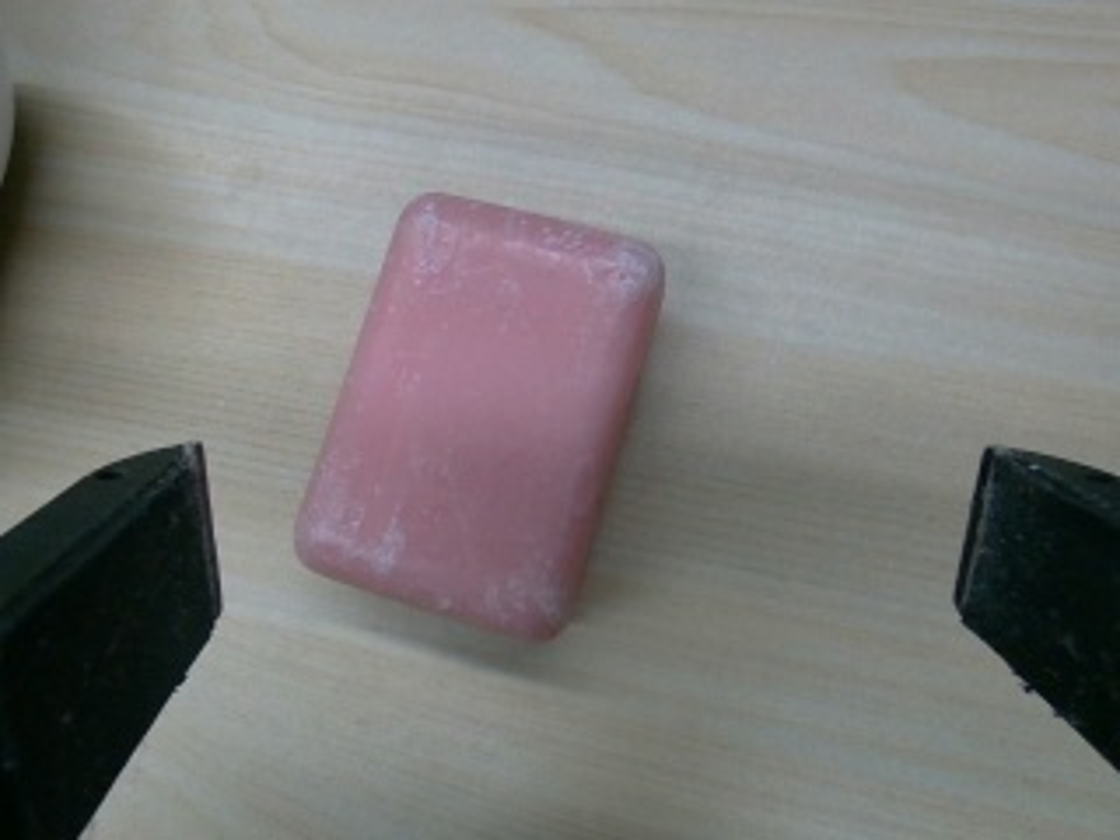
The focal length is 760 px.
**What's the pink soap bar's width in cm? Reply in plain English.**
The real width of the pink soap bar is roughly 5.0 cm.

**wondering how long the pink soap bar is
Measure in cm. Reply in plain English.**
The overall length of the pink soap bar works out to 7.3 cm.

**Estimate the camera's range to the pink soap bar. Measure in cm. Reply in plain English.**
The pink soap bar appears at a camera distance of 13.3 cm.

